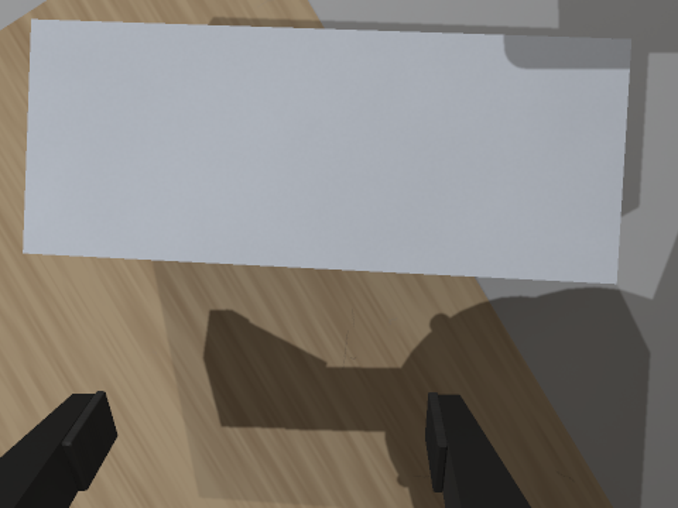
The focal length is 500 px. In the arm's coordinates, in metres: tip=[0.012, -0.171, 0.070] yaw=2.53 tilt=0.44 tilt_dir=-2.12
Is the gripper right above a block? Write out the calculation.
Block: at (328, 148)
Going straight down, the gripper lands at: (297, 368)
Error right in the picture ~ 0.016 m
Error up in the picture ~ 0.064 m
Picture right, in the arm's axes = (cos(yaw), sin(yaw)) = (cos(2.53), sin(2.53)) = (-0.819, 0.574)
Picture up, in the arm's axes = (-sin(yaw), cos(yaw)) = (-0.574, -0.819)
Move = error right * picture right + error up * picture up = 0.016 * (-0.819, 0.574) + 0.064 * (-0.574, -0.819) = (-0.050, -0.043) m
New position = tip + move = (0.012, -0.171) + (-0.050, -0.043) = (-0.038, -0.214) m
Length of the move = sqrt((-0.050)**2 + (-0.043)**2) = 0.066 m
Lined up (within 0.02 m)? 0.066 >= 0.02, so no
